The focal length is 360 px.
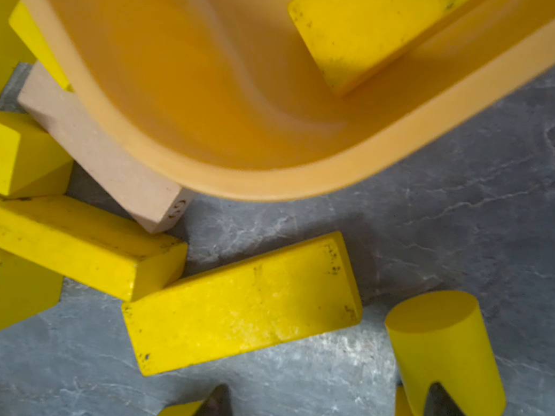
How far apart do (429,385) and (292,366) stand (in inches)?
2.42

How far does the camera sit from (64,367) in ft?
0.60

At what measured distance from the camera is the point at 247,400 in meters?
0.15

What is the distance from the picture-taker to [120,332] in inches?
6.70

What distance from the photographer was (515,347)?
0.383ft

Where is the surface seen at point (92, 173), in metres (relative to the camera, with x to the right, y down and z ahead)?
(-0.068, -0.012, 0.146)

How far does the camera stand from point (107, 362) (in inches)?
6.86

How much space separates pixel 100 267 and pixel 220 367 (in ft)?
0.20

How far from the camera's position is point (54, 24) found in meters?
0.08

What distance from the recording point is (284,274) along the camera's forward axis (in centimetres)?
12.5

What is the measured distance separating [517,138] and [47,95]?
17.1cm

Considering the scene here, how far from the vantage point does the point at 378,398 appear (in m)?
0.14

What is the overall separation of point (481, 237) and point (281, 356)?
0.09 metres

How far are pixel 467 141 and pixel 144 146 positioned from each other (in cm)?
9.9

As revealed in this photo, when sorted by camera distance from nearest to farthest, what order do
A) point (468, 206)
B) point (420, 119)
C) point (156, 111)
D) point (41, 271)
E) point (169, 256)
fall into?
1. point (420, 119)
2. point (156, 111)
3. point (468, 206)
4. point (169, 256)
5. point (41, 271)

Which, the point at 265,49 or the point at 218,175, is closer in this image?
the point at 218,175

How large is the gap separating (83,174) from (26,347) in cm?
8.6

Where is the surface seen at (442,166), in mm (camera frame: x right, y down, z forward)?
(58, -14, 118)

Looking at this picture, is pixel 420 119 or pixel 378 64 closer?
pixel 420 119

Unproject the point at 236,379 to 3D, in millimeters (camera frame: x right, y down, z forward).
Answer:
(-16, 67, 154)

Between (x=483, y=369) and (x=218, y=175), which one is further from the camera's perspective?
(x=483, y=369)

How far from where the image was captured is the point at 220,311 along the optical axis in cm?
13.5

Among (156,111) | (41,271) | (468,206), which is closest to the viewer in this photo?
(156,111)
